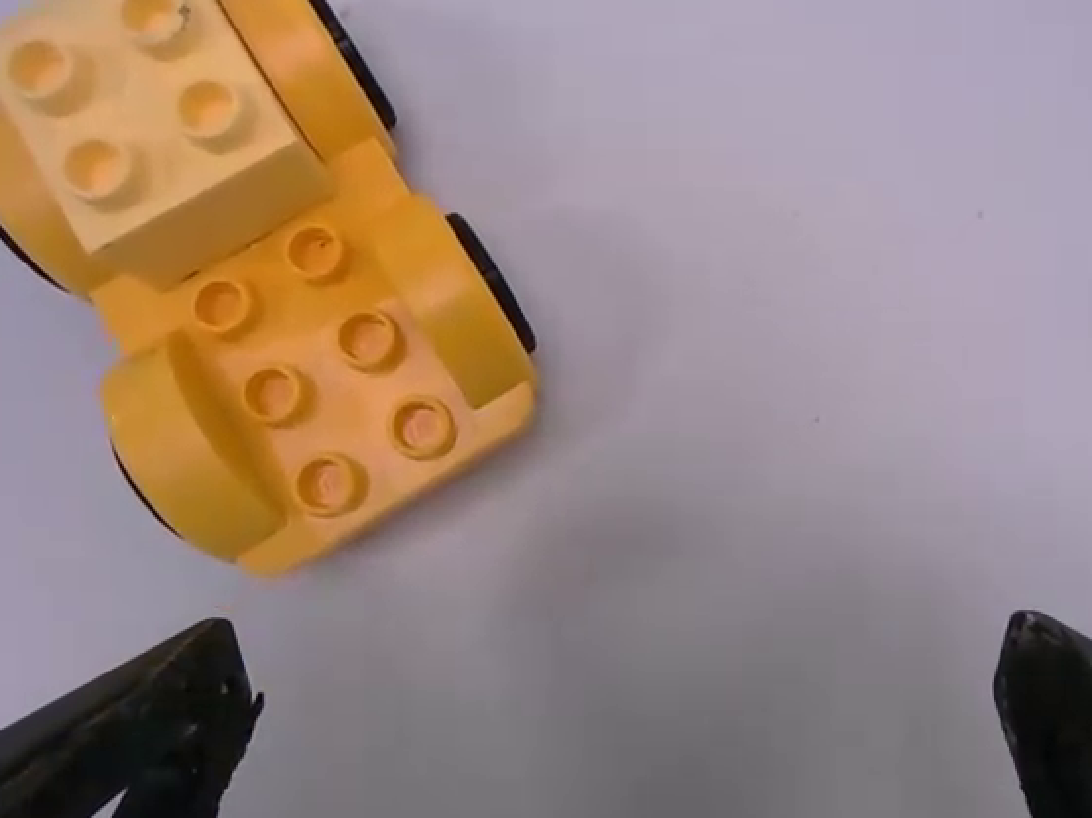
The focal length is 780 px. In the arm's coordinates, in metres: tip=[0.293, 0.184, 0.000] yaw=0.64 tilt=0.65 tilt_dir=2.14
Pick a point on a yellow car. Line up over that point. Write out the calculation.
Yellow car: at (402, 360)
Spot straight below the gripper: (612, 625)
Offset right in the image ~ -0.033 m
Offset up in the image ~ 0.041 m
Image right, in the arm's axes = (cos(yaw), sin(yaw)) = (cos(0.64), sin(0.64)) = (0.802, 0.597)
Image up, in the arm's axes = (-sin(yaw), cos(yaw)) = (-0.597, 0.802)
Move = offset right * image right + offset up * image up = -0.033 * (0.802, 0.597) + 0.041 * (-0.597, 0.802) = (-0.051, 0.013) m
Goal = tip + move = (0.293, 0.184) + (-0.051, 0.013) = (0.242, 0.197) m
Distance to move = sqrt((-0.051)**2 + 0.013**2) = 0.053 m
Already lined up (within 0.02 m)? 0.053 >= 0.02, so no
